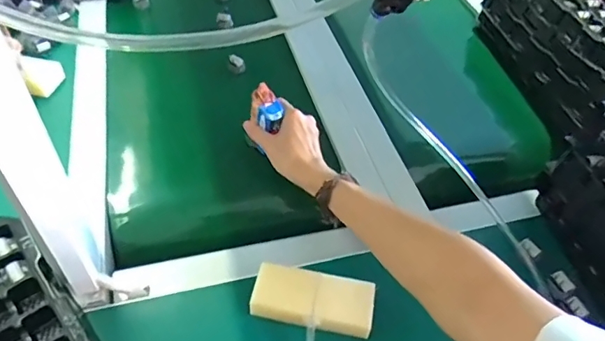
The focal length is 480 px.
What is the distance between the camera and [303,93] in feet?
2.43

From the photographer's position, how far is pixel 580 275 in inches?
21.15

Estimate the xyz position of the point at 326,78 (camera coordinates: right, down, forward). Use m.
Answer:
(0.037, -0.143, 0.743)

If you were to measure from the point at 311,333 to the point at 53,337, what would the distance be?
0.813 ft

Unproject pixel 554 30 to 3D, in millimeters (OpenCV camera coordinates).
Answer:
(375, -208, 713)

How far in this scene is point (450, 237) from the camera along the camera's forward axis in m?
0.40

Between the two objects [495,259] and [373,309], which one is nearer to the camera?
[495,259]

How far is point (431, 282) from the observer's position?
40.2 centimetres

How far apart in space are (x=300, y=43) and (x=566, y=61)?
16.21 inches

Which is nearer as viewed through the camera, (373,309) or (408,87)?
(373,309)

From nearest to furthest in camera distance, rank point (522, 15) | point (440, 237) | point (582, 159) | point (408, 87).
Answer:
1. point (440, 237)
2. point (582, 159)
3. point (522, 15)
4. point (408, 87)

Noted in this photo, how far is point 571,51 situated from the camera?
26.58 inches

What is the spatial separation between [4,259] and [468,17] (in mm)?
842

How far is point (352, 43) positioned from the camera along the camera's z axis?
42.66 inches

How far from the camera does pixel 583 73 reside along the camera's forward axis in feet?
2.15

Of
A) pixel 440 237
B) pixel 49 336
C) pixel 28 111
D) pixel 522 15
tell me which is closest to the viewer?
pixel 28 111

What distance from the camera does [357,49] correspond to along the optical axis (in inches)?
43.06

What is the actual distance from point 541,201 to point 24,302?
1.928 ft

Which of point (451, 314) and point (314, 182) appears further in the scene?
point (314, 182)

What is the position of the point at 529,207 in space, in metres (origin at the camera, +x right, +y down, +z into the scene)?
(0.292, 0.047, 0.618)

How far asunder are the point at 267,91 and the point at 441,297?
31.9 centimetres

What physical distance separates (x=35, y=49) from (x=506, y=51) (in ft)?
2.50

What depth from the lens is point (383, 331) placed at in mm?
474
